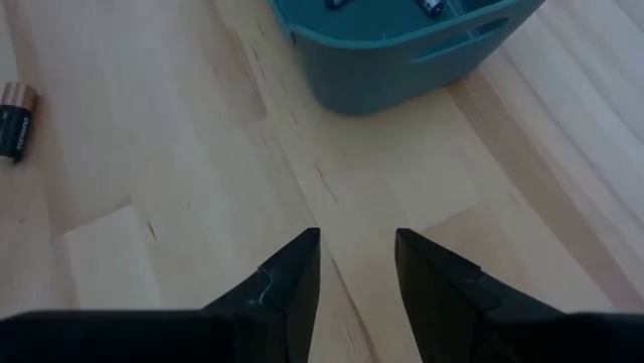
end effector line-up move for the loose copper-topped battery at (16, 119): left 19.5 cm, up 2.3 cm
the loose copper-topped battery at (16, 119) forward separation from fingertips along the tool axis: 9.8 cm
